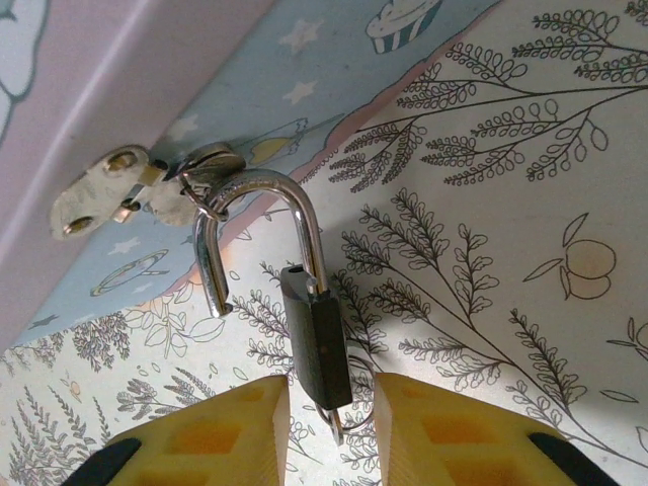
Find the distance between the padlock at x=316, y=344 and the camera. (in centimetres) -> 9.2 cm from the camera.
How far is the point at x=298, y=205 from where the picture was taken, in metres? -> 0.085 m or so.
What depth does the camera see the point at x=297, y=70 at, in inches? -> 2.6 in or so.
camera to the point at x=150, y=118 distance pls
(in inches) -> Roughly 2.1 in from the viewpoint.
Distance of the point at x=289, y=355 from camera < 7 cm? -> no
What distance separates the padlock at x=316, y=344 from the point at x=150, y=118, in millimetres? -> Around 60 mm, point to point.
